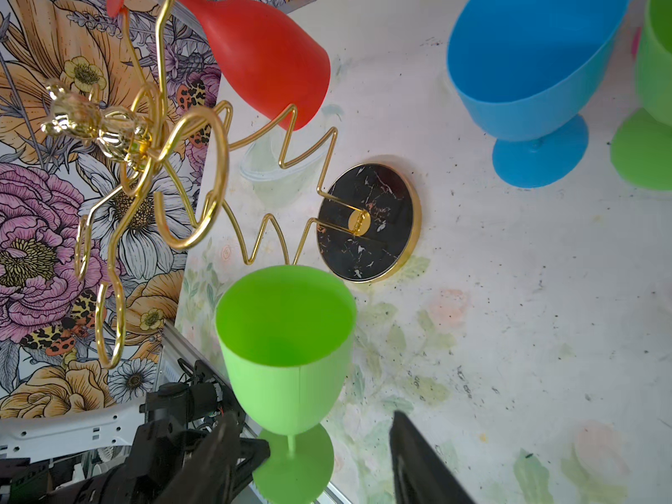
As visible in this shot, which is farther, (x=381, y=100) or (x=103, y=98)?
(x=103, y=98)

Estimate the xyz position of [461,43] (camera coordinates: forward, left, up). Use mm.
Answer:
(204, -83, 130)

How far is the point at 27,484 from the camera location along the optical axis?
219mm

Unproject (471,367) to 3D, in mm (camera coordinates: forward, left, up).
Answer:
(314, -145, -118)

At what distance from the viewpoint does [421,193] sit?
0.370 m

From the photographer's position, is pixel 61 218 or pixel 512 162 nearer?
pixel 512 162

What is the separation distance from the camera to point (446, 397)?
324 mm

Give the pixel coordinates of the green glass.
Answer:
(288, 349)

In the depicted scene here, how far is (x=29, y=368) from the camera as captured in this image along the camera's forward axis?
1.796 ft

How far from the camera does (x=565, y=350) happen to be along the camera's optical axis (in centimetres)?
27.3

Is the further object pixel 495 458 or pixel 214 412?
pixel 214 412

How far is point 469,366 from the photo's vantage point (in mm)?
315

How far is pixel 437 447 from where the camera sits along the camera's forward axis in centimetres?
32.2

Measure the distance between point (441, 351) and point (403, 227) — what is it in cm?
14.4

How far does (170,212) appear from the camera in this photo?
2.383 ft

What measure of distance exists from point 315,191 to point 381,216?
149 mm

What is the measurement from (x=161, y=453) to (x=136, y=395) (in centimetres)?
69.3

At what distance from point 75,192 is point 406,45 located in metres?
0.684
